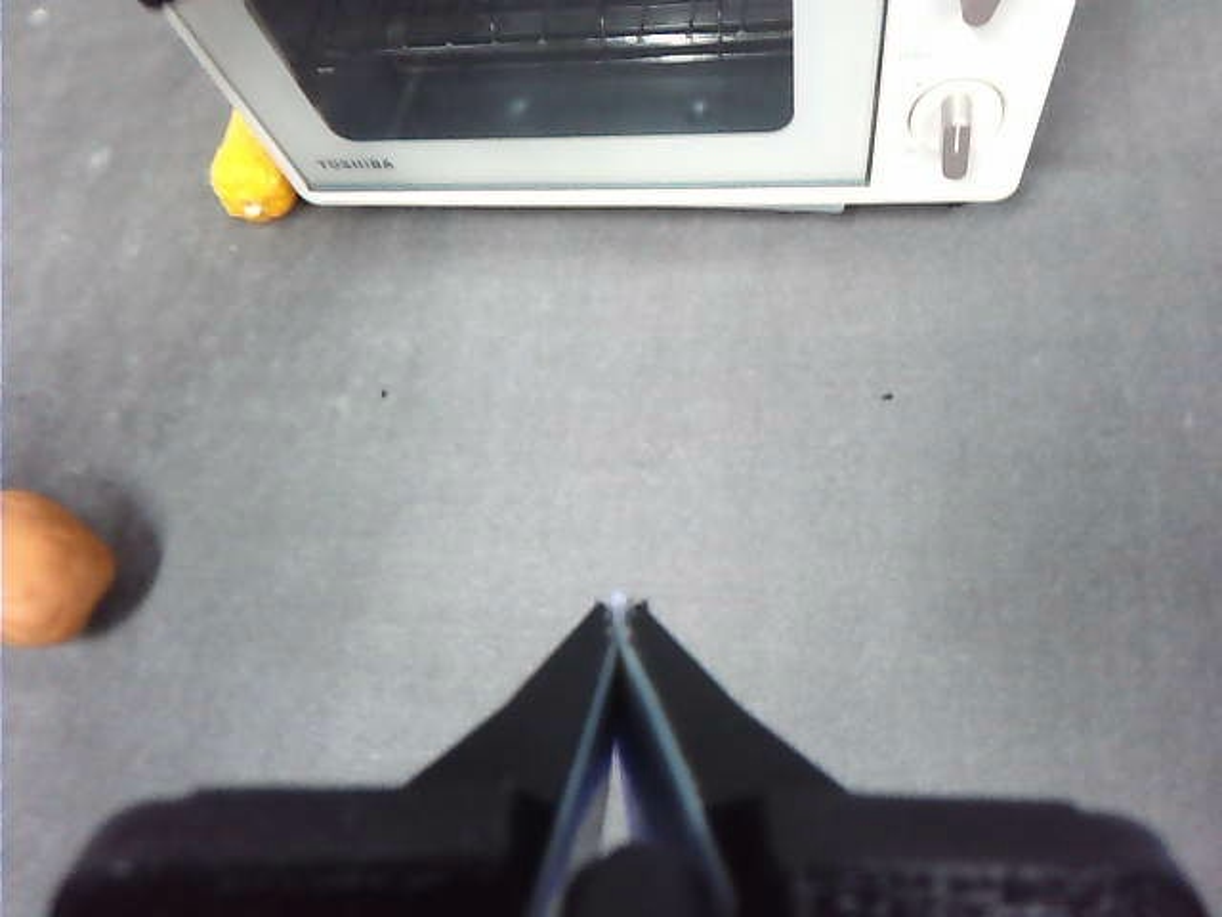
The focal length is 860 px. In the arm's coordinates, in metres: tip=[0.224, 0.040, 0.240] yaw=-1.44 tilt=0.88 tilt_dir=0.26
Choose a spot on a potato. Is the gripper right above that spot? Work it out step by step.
Potato: at (41, 566)
Where the gripper would land: (709, 806)
Gap right in the image ≈ -0.283 m
Gap up in the image ≈ 0.094 m
Image right, in the arm's axes = (cos(yaw), sin(yaw)) = (cos(-1.44), sin(-1.44)) = (0.130, -0.991)
Image up, in the arm's axes = (-sin(yaw), cos(yaw)) = (0.991, 0.130)
Move = gap right × image right + gap up × image up = -0.283 × (0.130, -0.991) + 0.094 × (0.991, 0.130) = (0.056, 0.293) m
New position = tip + move = (0.224, 0.040) + (0.056, 0.293) = (0.280, 0.333) m
Length of the move = √(0.056² + 0.293²) = 0.298 m
Lined up (within 0.02 m)? 0.298 ≥ 0.02, so no
